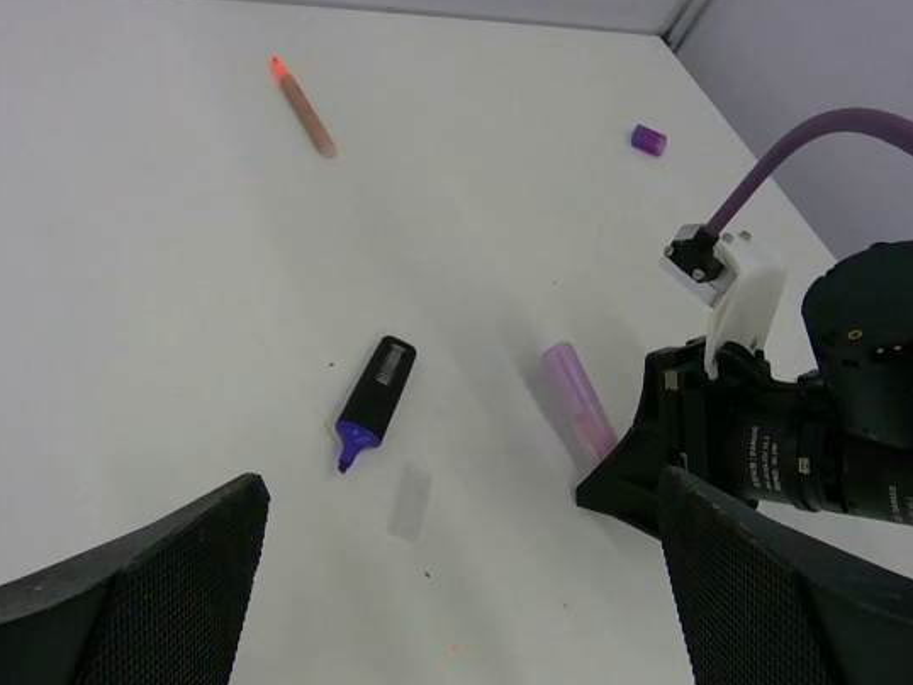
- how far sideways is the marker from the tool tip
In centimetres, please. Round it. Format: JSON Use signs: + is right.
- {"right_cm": -5}
